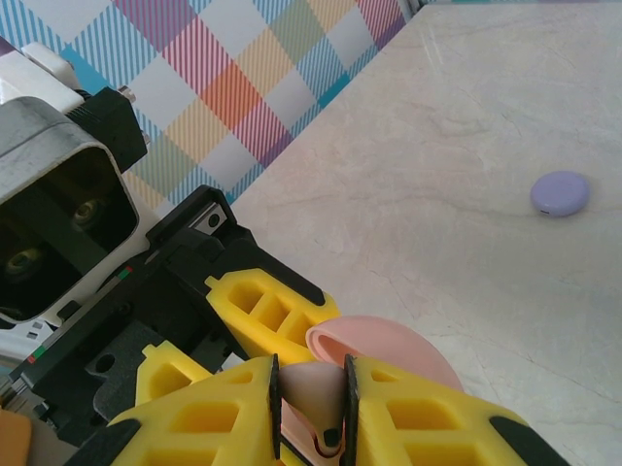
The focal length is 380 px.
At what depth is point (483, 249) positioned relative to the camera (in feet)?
1.33

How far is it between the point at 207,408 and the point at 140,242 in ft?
0.29

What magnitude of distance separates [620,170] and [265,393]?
0.45m

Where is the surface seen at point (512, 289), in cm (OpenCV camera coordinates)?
(19.9, 5.4, 36.7)

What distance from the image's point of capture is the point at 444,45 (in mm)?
635

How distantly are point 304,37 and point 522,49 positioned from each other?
1.217 ft

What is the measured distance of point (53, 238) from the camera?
0.09 metres

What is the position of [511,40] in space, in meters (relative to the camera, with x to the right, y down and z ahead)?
(0.302, -0.286, 0.557)

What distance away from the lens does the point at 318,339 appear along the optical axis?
10.4cm

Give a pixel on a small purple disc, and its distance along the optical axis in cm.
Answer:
[560,193], 37.4 cm

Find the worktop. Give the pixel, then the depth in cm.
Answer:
(466, 116), 52.0 cm

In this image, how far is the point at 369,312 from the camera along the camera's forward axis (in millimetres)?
437

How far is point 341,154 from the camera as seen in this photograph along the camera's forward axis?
62.0 centimetres

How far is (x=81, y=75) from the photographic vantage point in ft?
1.83

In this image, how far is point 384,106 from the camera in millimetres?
632

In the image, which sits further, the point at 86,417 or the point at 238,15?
the point at 238,15

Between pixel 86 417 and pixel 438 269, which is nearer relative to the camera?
pixel 86 417

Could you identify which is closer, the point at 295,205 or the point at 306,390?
the point at 306,390

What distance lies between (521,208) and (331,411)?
0.40 meters
